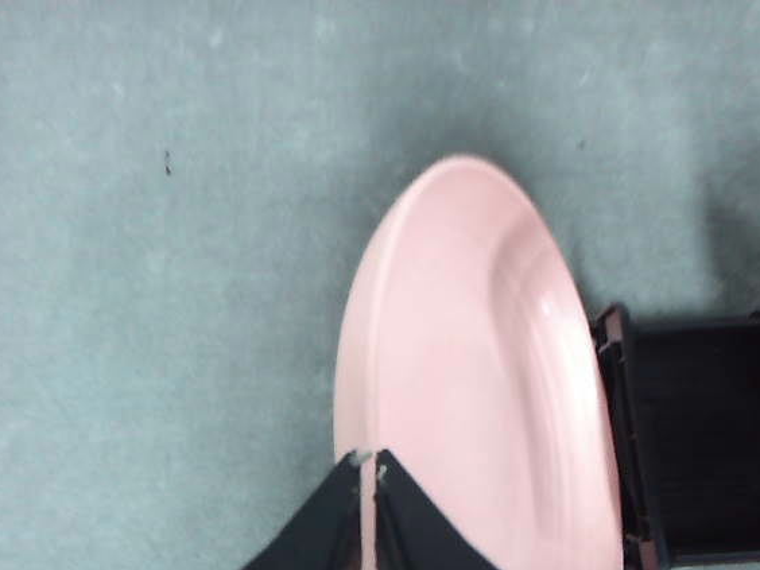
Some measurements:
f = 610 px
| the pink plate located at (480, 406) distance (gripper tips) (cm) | 12.8 |
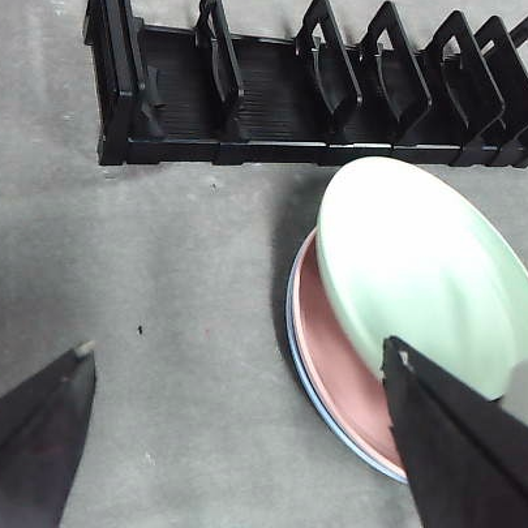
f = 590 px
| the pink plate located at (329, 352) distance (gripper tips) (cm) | 28.0 |
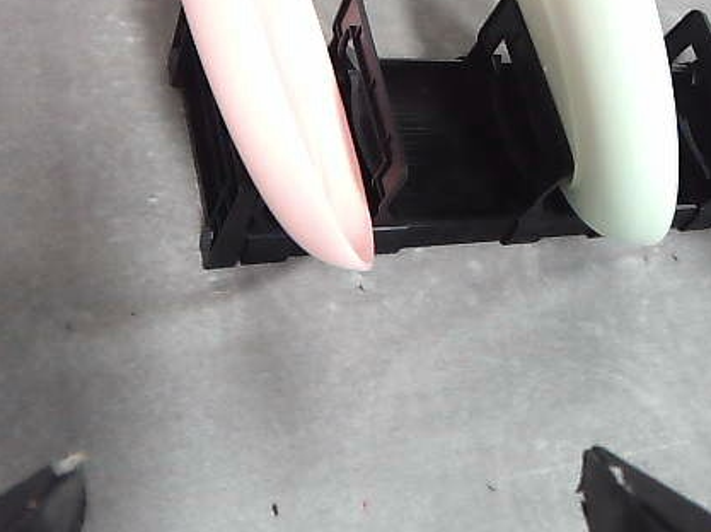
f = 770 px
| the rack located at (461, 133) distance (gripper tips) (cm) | 35.9 |
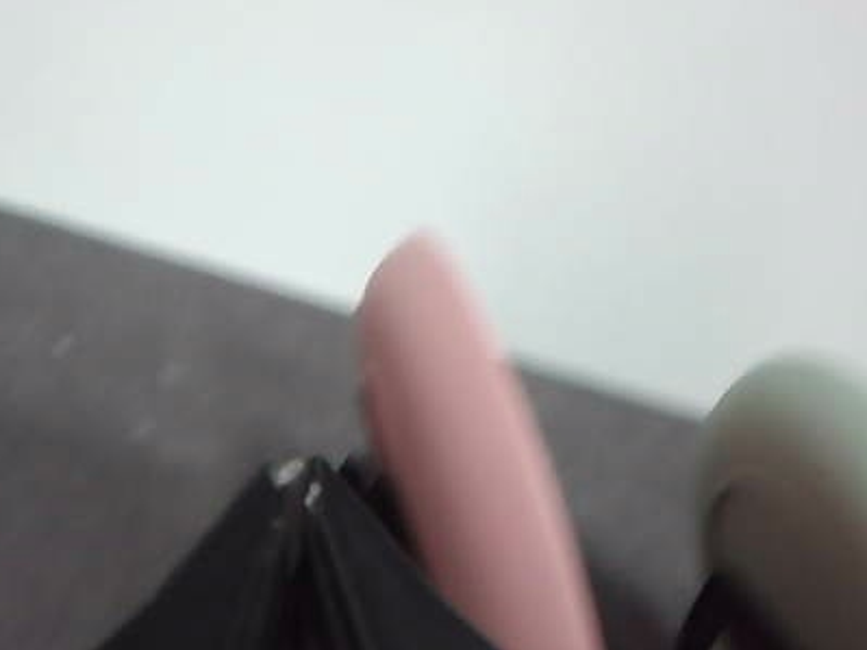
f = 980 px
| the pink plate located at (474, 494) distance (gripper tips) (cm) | 9.7 |
